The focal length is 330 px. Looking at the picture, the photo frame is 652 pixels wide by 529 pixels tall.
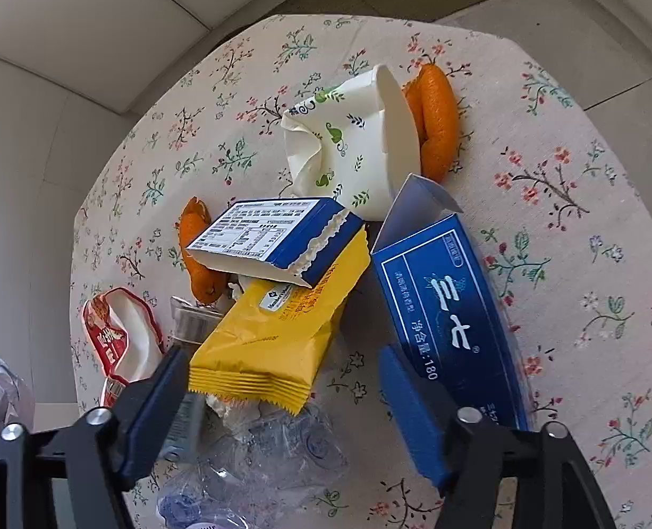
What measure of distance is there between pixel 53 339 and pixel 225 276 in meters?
0.498

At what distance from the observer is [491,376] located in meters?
0.106

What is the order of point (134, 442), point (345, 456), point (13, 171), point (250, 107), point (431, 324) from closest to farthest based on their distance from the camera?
point (134, 442) → point (431, 324) → point (345, 456) → point (250, 107) → point (13, 171)

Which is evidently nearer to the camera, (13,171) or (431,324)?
(431,324)

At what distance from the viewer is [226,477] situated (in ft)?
0.607

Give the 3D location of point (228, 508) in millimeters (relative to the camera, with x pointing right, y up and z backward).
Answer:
(-59, -163, -166)

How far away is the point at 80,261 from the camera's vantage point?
0.385m

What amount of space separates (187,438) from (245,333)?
0.124m

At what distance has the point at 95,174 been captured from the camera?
664 mm

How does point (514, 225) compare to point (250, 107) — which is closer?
point (514, 225)

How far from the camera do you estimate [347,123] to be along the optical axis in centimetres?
17.1

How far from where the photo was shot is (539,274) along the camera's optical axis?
0.150m

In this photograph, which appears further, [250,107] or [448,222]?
[250,107]

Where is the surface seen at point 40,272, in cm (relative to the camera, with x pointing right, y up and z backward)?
(-55.0, -1.4, -45.7)

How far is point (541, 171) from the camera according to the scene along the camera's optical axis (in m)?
0.156

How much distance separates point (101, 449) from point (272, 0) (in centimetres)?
98.7

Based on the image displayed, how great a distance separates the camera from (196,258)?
20.5 cm

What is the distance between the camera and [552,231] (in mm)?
149

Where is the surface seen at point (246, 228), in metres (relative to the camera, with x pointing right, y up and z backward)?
(-0.048, 0.022, -0.192)

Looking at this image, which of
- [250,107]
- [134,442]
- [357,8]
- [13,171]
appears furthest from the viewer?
[357,8]

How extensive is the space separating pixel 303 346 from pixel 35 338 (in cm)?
59.5

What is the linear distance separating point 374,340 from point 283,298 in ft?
0.200

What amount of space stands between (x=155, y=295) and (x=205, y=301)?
9.7 cm
